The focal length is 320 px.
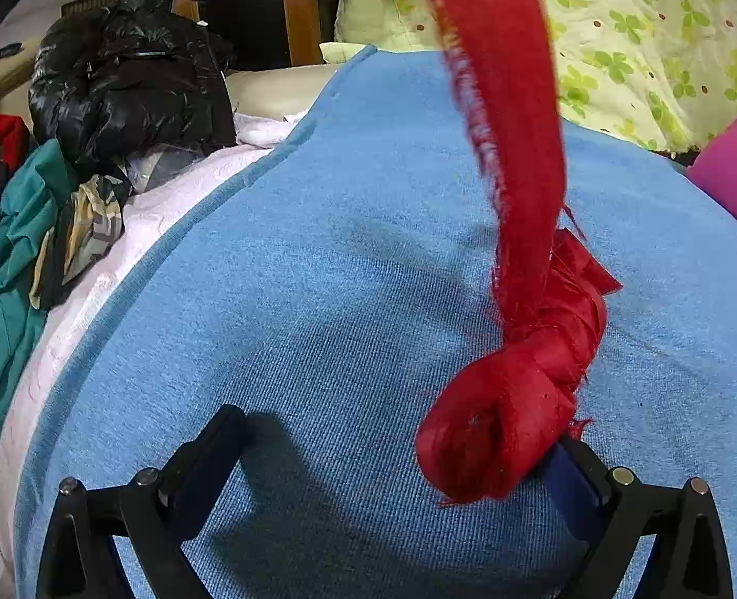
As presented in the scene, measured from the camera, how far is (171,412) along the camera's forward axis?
11.6 cm

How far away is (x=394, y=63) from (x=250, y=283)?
1.372 feet

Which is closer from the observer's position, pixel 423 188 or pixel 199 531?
pixel 199 531

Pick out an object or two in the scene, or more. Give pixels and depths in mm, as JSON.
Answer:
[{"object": "blue blanket", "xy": [304, 296], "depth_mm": 156}, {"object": "red rag", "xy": [513, 375], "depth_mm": 79}]

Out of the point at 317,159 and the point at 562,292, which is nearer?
the point at 562,292

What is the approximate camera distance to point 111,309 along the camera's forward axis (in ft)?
0.528

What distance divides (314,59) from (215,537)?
33.85 inches

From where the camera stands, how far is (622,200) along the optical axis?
209mm

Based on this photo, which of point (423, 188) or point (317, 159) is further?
point (317, 159)

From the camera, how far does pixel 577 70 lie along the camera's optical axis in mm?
455

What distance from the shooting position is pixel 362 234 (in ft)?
0.620

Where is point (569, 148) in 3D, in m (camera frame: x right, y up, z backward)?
(0.232, 0.181, -0.294)

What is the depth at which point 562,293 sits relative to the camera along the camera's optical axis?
96 millimetres

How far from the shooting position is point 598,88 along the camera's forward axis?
0.449 meters

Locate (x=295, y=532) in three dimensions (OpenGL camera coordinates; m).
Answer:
(-0.025, -0.075, -0.082)

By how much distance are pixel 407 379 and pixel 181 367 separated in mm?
105

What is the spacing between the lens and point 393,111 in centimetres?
35.2

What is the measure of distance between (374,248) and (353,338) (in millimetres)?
63
